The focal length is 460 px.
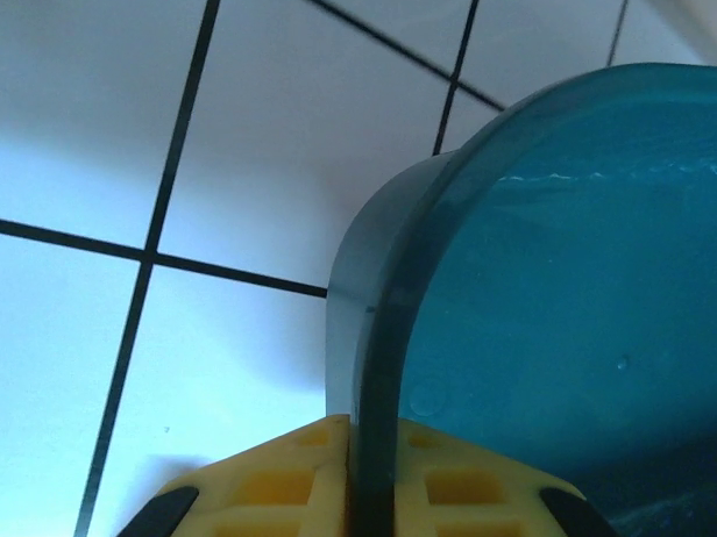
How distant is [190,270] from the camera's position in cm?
15.2

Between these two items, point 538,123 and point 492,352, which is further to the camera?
point 492,352

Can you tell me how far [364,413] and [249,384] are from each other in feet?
0.358

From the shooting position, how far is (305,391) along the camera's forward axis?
18.0 cm

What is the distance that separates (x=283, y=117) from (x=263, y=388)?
98mm

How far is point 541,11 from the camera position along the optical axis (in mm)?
217

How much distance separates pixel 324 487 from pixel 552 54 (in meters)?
0.233

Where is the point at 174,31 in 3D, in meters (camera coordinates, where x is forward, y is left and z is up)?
(0.139, 0.056, 0.072)

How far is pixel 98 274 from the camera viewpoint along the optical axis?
0.138 m

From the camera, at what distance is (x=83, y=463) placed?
14.3cm

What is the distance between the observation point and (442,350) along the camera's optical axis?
0.139 m

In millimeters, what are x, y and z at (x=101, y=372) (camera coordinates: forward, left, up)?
(142, 80, -32)

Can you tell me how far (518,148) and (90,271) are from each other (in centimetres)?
12.5

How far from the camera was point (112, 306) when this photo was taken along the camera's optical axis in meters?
0.141

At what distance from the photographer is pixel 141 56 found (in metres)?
0.136

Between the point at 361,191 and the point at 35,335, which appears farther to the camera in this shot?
the point at 361,191

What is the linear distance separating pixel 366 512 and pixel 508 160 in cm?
5.9

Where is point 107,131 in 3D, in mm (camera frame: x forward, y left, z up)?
(134, 73, 40)

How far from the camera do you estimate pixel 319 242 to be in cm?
17.4

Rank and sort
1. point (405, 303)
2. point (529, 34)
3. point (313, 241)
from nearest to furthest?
point (405, 303) → point (313, 241) → point (529, 34)

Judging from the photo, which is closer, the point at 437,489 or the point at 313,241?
the point at 437,489

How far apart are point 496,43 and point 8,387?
224mm

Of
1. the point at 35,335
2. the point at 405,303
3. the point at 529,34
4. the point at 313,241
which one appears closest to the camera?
the point at 405,303
